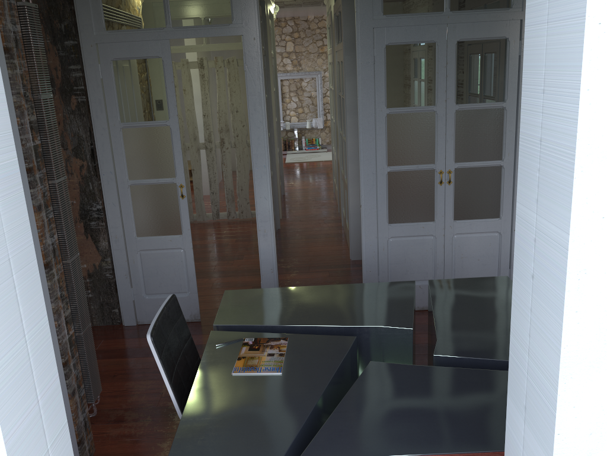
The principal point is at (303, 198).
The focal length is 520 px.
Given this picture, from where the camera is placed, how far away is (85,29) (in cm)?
366

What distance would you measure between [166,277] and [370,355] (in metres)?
2.04

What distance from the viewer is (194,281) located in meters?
4.14

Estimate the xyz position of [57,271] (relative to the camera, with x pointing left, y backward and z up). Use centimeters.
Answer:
(118, -252, -35)

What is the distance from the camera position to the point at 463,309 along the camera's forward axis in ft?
9.13

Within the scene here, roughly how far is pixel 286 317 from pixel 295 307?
12 centimetres

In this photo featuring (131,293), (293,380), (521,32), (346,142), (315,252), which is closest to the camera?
(293,380)

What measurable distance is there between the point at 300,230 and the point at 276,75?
2.63 meters

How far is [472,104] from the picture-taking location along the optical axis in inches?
151

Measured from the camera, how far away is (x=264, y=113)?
12.5ft

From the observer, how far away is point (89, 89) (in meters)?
3.77

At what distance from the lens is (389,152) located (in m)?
3.91

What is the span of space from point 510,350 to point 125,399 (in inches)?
111

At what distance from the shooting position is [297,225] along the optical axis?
21.8 feet

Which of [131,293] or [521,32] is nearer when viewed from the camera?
[521,32]

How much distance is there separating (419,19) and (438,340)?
225 cm

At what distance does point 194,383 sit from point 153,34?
2.48m

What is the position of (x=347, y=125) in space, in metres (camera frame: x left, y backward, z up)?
(-0.42, -5.03, 0.70)

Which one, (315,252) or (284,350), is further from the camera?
(315,252)

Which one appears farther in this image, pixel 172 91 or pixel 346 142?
pixel 346 142

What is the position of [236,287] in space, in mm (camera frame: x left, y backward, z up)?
(617, -4853, -822)

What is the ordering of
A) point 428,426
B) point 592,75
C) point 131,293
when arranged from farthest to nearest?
point 131,293
point 428,426
point 592,75

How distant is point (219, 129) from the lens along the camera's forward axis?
671 centimetres
